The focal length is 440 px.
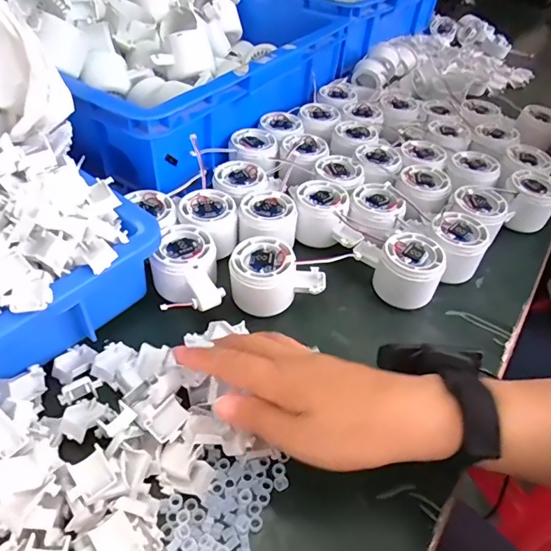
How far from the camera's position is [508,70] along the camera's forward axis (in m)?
0.86

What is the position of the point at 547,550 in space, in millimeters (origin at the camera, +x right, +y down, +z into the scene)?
(557, 565, 911)

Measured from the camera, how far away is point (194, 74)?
1.637 ft

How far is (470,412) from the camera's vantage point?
25.7cm

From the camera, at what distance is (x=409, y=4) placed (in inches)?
32.90

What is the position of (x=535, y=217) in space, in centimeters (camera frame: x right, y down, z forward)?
(29.6, -6.6, 50.6)

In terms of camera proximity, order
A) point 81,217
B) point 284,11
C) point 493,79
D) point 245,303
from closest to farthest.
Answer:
point 81,217 → point 245,303 → point 284,11 → point 493,79

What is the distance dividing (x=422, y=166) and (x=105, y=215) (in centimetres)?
35.6

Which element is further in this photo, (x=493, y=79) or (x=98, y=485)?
(x=493, y=79)

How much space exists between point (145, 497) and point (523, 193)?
0.48m

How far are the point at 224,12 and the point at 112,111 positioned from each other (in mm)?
352

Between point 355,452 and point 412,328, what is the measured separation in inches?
7.31

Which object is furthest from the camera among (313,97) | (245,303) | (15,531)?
(313,97)

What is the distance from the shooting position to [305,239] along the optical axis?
474 millimetres

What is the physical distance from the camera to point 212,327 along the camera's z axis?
365mm

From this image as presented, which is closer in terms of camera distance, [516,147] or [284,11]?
[516,147]

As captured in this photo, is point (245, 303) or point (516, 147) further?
point (516, 147)

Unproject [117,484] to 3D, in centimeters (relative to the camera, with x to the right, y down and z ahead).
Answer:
(-9.6, 12.7, 27.0)

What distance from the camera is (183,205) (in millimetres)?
439

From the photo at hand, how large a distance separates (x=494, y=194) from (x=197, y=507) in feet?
1.38

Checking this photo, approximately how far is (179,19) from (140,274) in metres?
0.39

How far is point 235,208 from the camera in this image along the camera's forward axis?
1.457ft

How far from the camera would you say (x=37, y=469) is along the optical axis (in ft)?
0.85
